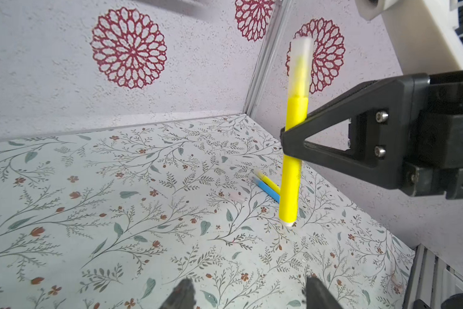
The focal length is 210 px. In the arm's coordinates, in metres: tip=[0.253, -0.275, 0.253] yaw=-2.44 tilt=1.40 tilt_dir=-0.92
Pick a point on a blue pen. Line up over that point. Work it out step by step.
Blue pen: pixel (266, 190)
Spot straight below the gripper: below the image
Gap right in the image ≈ 0.125 m
Gap up in the image ≈ 0.355 m
Image right, in the arm's axes = (cos(yaw), sin(yaw)) = (cos(-2.44), sin(-2.44)) = (-0.764, -0.645)
Image up, in the arm's axes = (-sin(yaw), cos(yaw)) = (0.645, -0.764)
Move = gap right * image right + gap up * image up = 0.125 * (-0.764, -0.645) + 0.355 * (0.645, -0.764) = (0.133, -0.352) m
Goal = tip + move = (0.253, -0.275) + (0.133, -0.352) = (0.386, -0.627) m
Distance to move = sqrt(0.133^2 + (-0.352)^2) = 0.376 m
Lined up before moving (within 0.02 m)? 0.376 >= 0.02, so no
